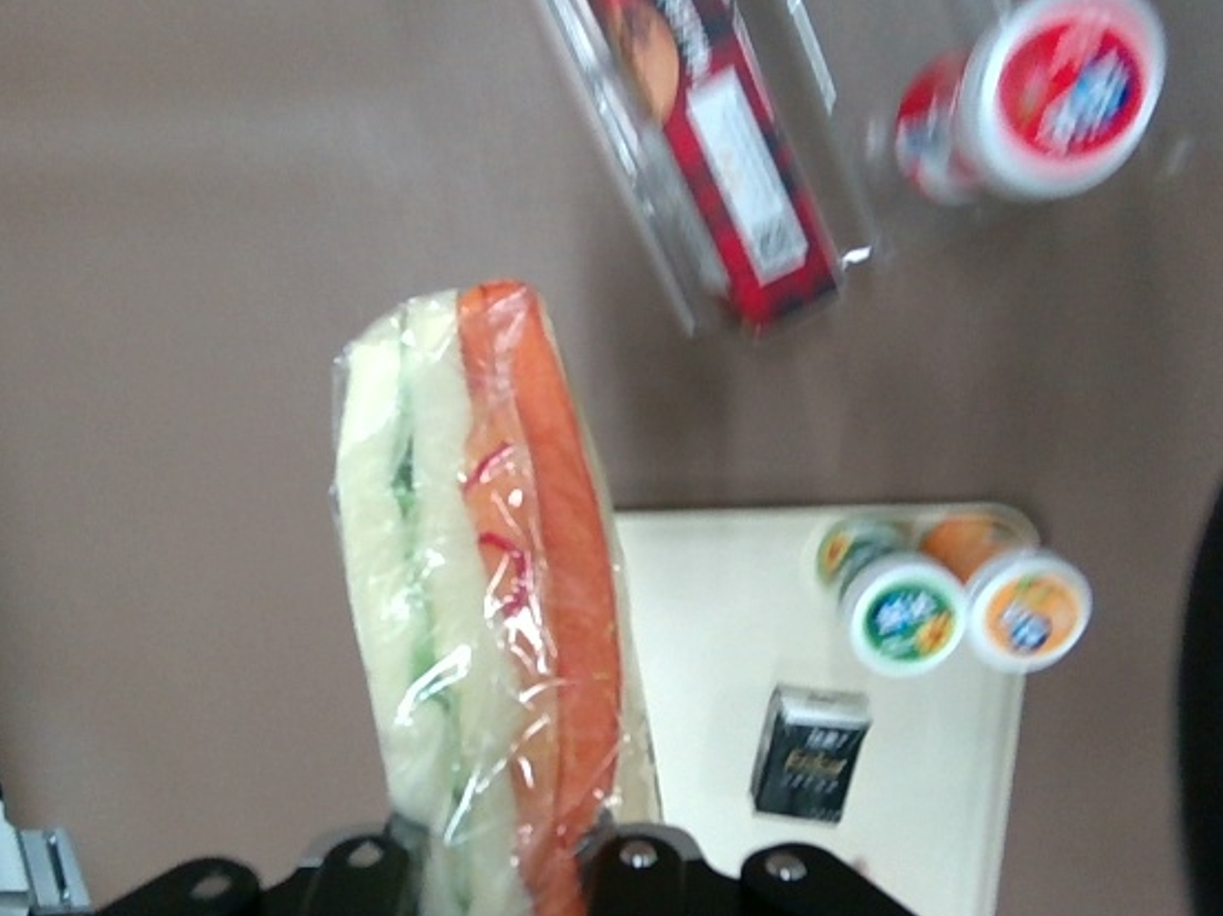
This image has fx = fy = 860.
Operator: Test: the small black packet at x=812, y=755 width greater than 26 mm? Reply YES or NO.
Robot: YES
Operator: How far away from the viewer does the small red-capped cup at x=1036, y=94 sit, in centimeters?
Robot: approximately 25.8 cm
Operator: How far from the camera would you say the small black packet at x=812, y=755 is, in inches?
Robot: approximately 19.2 in
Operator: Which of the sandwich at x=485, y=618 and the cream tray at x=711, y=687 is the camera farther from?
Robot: the cream tray
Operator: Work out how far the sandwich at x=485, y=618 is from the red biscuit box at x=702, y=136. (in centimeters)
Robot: approximately 24.5 cm
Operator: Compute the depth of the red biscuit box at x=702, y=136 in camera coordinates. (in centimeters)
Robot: approximately 32.0 cm
